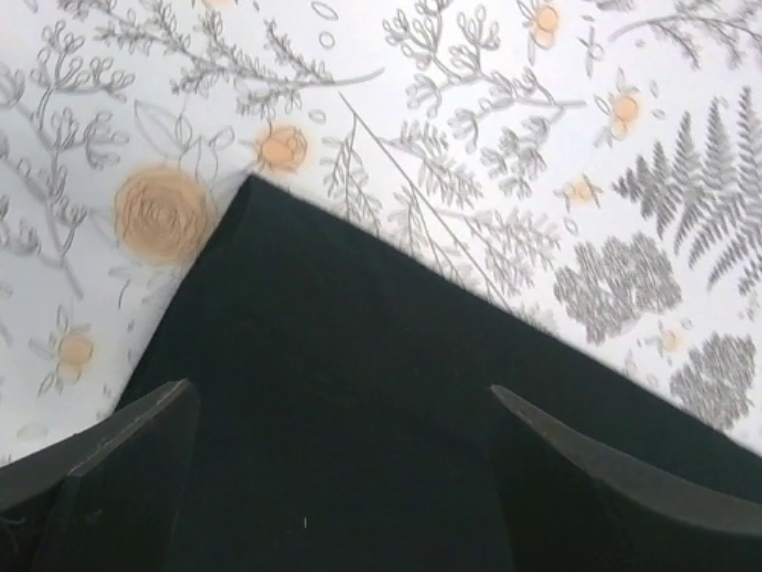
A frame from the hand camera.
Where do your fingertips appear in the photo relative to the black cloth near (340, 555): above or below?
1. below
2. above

2

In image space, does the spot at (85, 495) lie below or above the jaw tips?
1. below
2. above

1

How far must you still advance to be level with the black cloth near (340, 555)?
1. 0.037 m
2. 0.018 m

2

